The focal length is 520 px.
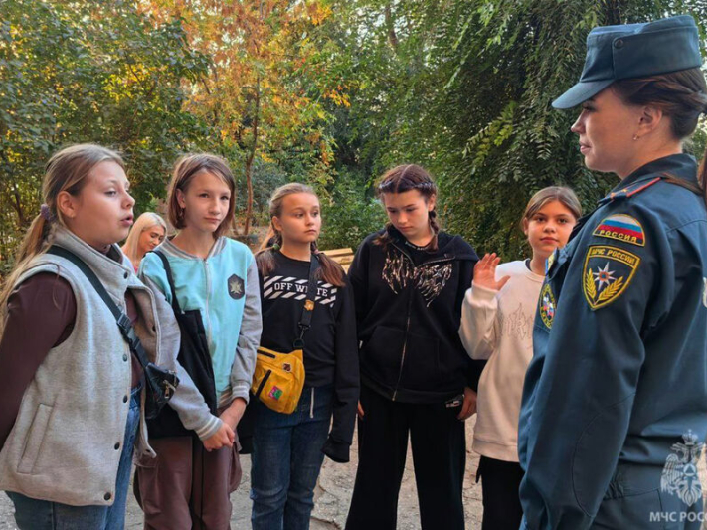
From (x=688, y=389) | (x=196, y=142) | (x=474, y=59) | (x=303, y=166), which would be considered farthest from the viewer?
(x=303, y=166)

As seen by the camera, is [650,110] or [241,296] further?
[241,296]

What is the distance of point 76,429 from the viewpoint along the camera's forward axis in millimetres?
1493

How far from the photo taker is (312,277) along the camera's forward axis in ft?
7.71

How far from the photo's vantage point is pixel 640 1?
3.33 meters

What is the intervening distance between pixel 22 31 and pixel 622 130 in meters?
6.03

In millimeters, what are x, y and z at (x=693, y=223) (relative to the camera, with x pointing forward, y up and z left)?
(1128, 90, -732)

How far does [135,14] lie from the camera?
20.1 ft

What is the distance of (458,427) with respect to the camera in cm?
233

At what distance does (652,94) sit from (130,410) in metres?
1.78

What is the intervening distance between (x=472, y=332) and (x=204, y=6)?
8032 mm

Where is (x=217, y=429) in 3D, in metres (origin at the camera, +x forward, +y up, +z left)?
(1.94, -0.61, 0.51)

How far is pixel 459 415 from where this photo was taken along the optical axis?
2320mm

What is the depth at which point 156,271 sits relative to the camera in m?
1.99

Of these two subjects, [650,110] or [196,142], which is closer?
[650,110]

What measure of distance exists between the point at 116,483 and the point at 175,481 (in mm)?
292

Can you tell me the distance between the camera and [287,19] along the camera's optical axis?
8.67m

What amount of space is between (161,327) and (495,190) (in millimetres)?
2887

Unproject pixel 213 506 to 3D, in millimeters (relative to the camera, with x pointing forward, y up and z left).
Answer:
(2002, -929, 540)

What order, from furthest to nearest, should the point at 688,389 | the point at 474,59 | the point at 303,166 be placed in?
1. the point at 303,166
2. the point at 474,59
3. the point at 688,389

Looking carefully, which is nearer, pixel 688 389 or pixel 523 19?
pixel 688 389

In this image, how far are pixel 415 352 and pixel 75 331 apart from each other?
1329mm

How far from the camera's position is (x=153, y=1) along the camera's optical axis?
7.93m
